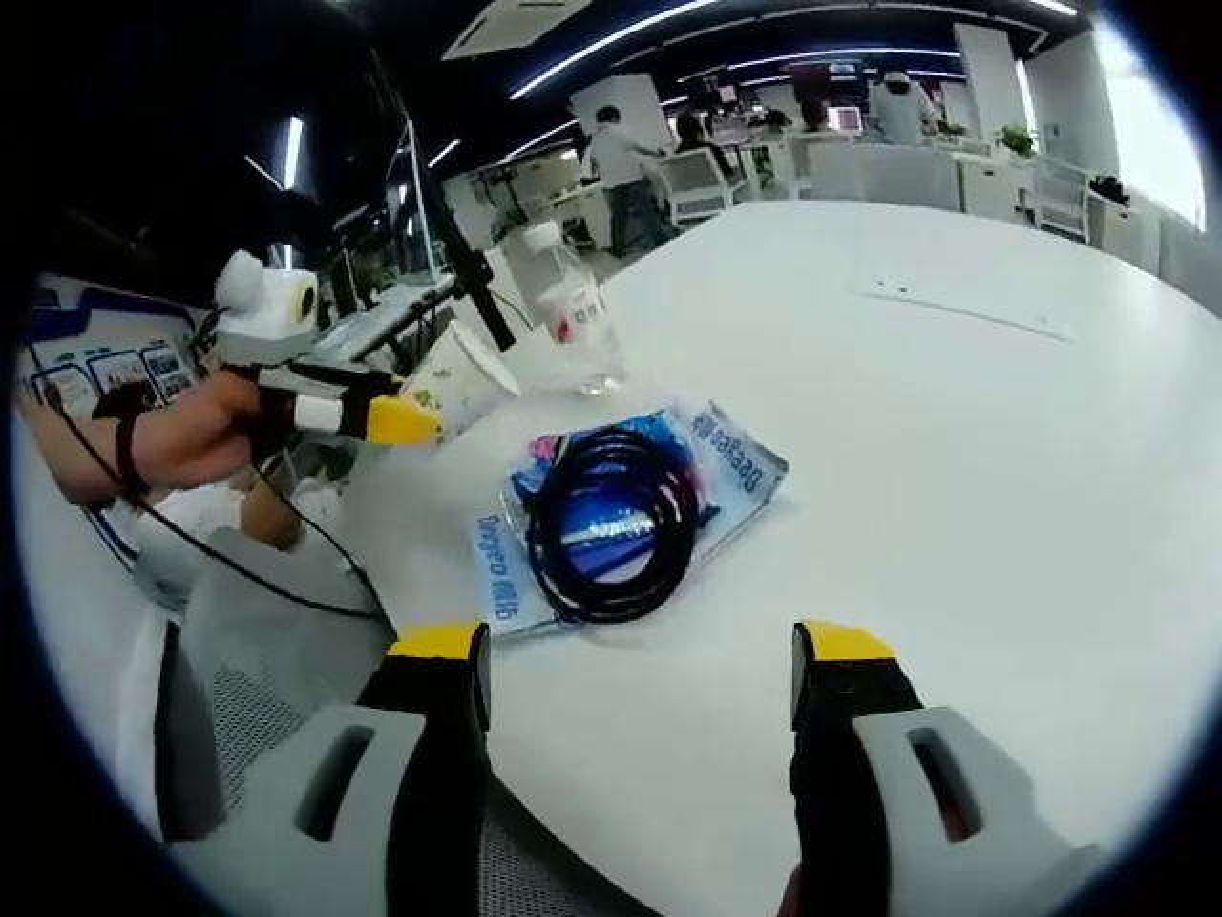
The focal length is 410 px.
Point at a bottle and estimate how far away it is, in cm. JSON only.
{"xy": [569, 304], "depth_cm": 34.1}
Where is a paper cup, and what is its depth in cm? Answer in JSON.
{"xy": [461, 381], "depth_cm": 23.8}
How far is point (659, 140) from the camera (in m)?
3.256
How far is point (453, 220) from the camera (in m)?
0.572
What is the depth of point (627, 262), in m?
3.434
